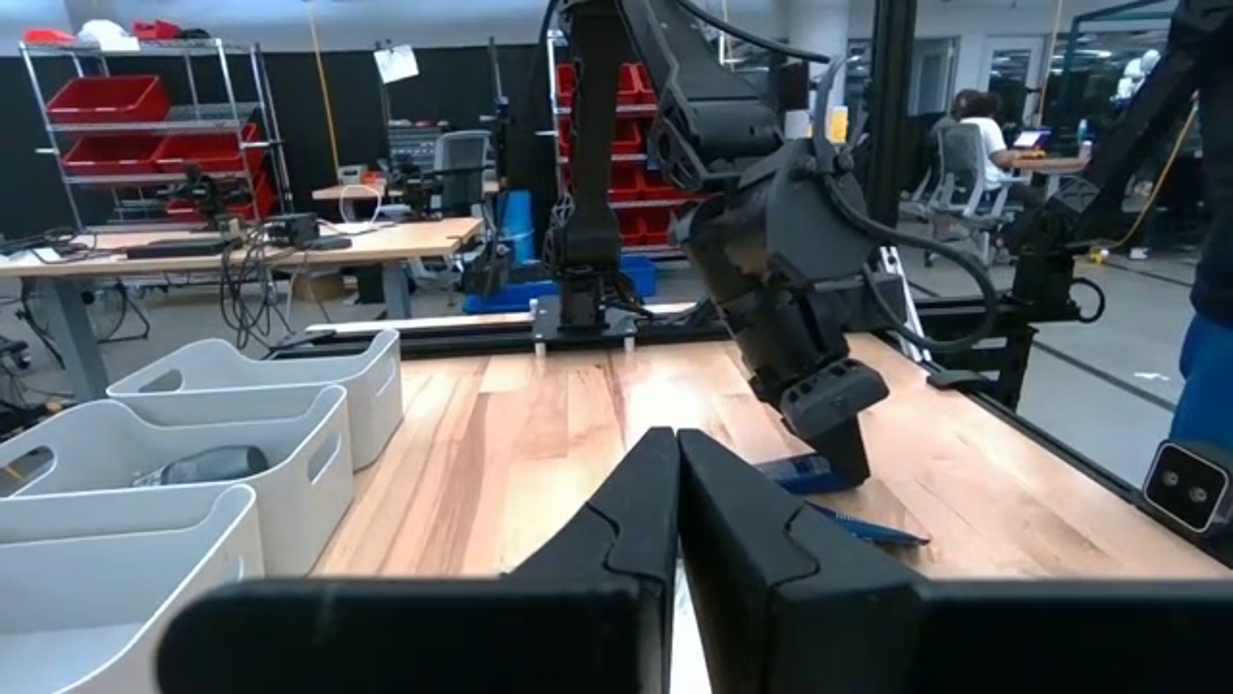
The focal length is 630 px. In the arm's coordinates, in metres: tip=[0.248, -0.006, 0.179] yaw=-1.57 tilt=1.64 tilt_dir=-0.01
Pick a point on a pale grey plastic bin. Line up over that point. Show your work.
Pale grey plastic bin: at (112, 556)
Spot straight below the gripper: below the image
Offset right in the image ≈ -0.288 m
Offset up in the image ≈ 0.188 m
Image right, in the arm's axes = (cos(yaw), sin(yaw)) = (cos(-1.57), sin(-1.57)) = (0.001, -1.000)
Image up, in the arm's axes = (-sin(yaw), cos(yaw)) = (1.000, 0.001)
Move = offset right × image right + offset up × image up = -0.288 × (0.001, -1.000) + 0.188 × (1.000, 0.001) = (0.188, 0.288) m
Target = tip + move = (0.248, -0.006) + (0.188, 0.288) = (0.436, 0.282) m
Length of the move = √(0.188² + 0.288²) = 0.344 m
Lined up to begin with (within 0.02 m)? 0.344 ≥ 0.02, so no
